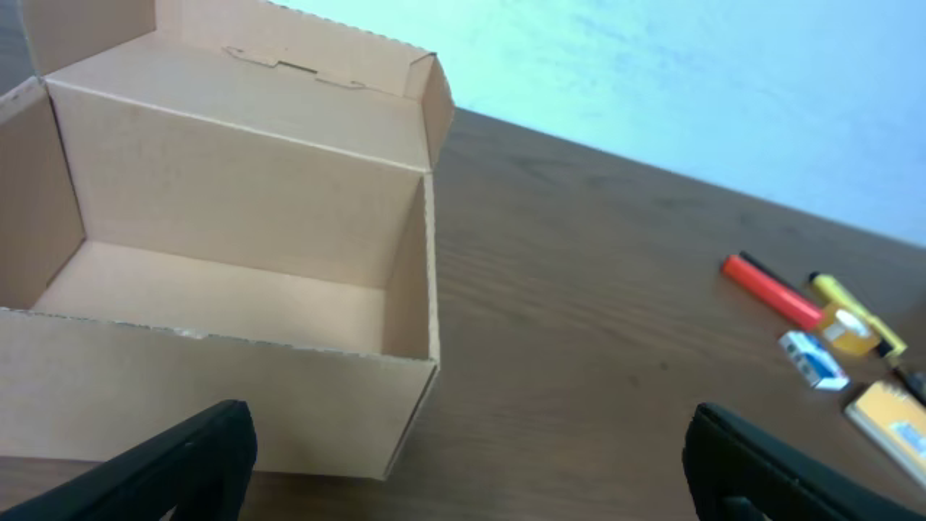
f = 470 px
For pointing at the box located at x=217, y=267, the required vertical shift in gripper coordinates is down.
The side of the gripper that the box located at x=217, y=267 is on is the left.
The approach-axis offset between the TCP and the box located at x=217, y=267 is 19.0 centimetres.
